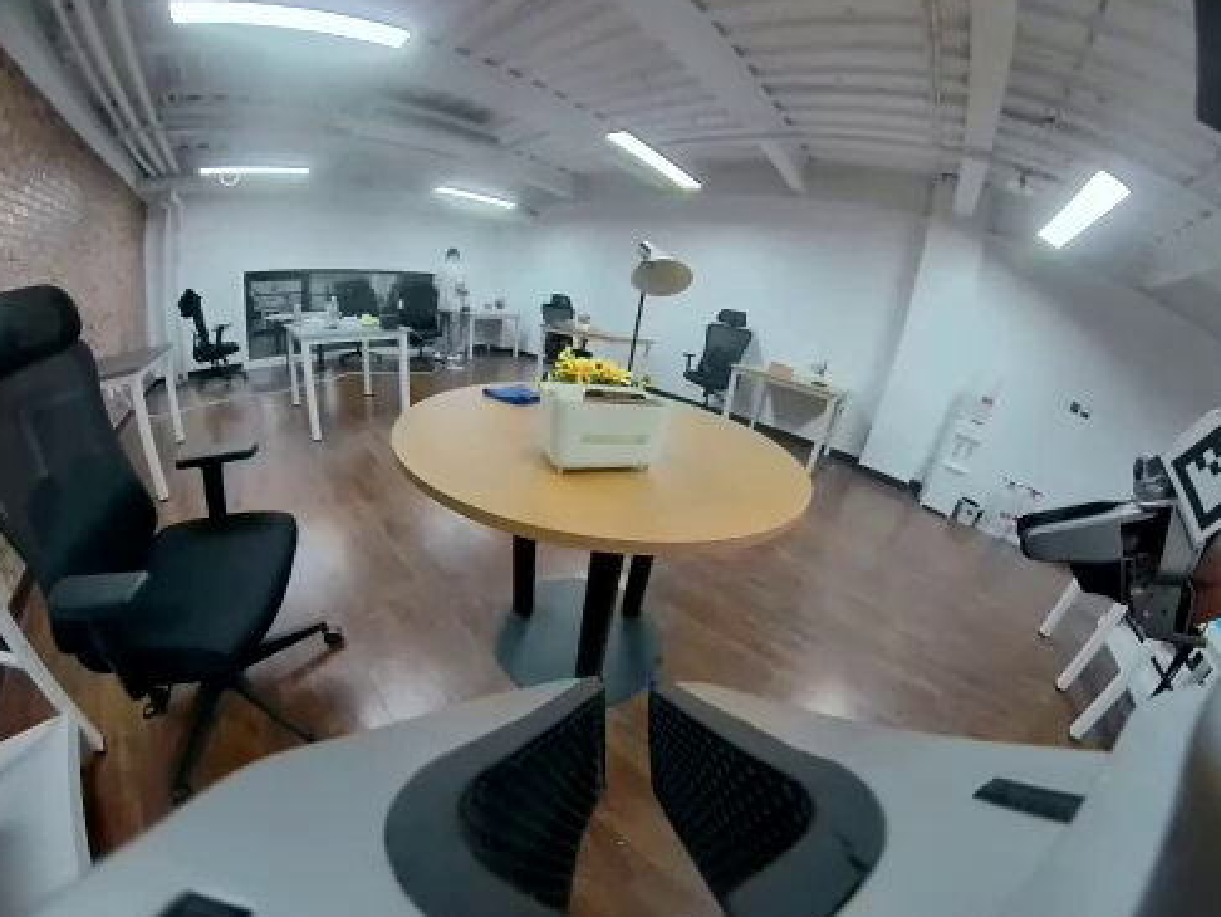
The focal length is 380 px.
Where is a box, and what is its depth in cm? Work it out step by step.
Pixel: (601, 428)
Endpoints: (546, 425), (664, 425)
Apparent span = 664 - 546 = 118 px
Physical span: about 19.7 cm
Distance from the camera = focal length * physical span / apparent span = 380 * 19.7 / 118 = 63.4 cm
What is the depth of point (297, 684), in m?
0.804
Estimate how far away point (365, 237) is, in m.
4.030
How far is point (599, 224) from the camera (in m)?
4.500
